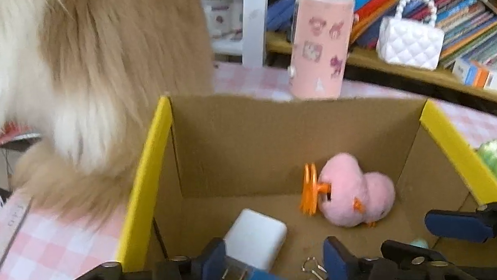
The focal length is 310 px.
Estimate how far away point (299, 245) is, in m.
0.281
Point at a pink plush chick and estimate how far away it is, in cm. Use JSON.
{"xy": [356, 192], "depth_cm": 27.0}
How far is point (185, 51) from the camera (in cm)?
28.4
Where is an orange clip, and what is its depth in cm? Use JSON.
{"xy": [310, 190], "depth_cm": 27.8}
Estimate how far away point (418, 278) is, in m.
0.089
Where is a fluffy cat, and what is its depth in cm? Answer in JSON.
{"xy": [66, 48], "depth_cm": 21.1}
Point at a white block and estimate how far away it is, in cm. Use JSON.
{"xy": [256, 238], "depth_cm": 25.3}
